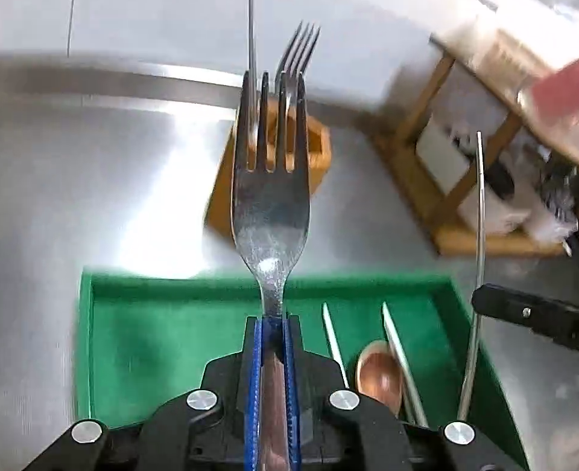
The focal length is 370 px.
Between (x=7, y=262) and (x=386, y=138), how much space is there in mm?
519

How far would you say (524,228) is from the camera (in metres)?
0.565

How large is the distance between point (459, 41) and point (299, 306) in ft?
1.514

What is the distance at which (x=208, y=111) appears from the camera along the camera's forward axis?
44.3 centimetres

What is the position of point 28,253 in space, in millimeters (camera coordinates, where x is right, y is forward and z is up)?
(-200, 234, -14)

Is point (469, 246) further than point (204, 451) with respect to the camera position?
Yes

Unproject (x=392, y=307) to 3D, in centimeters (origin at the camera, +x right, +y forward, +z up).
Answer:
(9.5, 32.9, -6.5)

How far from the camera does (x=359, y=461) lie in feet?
0.202

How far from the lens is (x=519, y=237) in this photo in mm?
547

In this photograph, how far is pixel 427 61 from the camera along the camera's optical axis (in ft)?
1.593

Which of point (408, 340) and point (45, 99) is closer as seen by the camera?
point (408, 340)

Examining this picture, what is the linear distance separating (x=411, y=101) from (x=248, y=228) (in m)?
0.507

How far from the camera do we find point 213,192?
0.992 ft

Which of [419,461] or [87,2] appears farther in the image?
[87,2]

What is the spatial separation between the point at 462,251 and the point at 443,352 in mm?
176

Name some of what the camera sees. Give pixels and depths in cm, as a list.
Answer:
- green tray (177,293): 24.0 cm
- steel fork (272,202): 13.3 cm

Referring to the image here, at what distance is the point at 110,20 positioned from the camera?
0.329 meters

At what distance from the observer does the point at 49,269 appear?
235 millimetres
